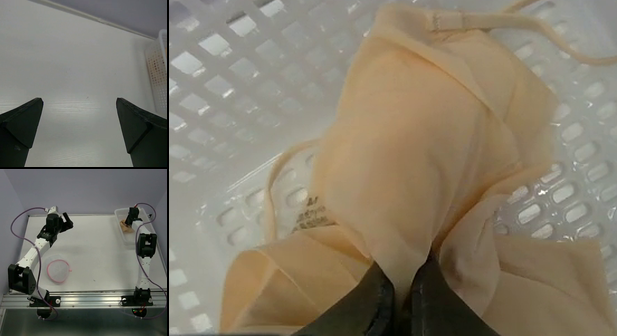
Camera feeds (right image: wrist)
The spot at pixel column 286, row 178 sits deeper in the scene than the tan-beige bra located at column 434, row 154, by 5.2 cm.
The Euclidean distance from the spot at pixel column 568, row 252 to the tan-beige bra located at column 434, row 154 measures 7.1 cm.
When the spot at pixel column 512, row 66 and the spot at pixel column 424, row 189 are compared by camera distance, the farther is the spot at pixel column 512, row 66.
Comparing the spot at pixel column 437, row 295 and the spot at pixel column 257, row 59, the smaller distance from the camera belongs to the spot at pixel column 437, row 295.
